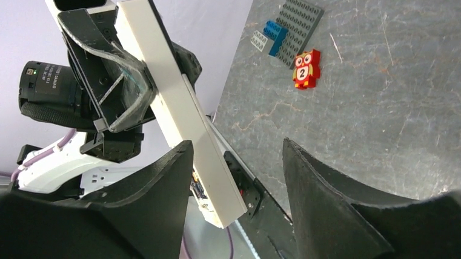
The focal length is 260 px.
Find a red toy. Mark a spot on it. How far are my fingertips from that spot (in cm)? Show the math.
Where the fingertips would meet: pixel (237, 144), depth ≈ 14.9 cm
Red toy: pixel (306, 72), depth ≈ 48.3 cm
Forward = object depth - fingertip depth = 48.3 - 14.9 = 33.4 cm
Right of the fingertips ≈ 12.4 cm
Down from the fingertips ≈ -9.3 cm
Distance = √(forward² + right² + down²) = √(33.4² + 12.4² + (-9.3)²) = 36.8 cm
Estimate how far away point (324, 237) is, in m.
0.075
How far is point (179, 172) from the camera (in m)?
0.113
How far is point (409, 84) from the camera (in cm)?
33.9
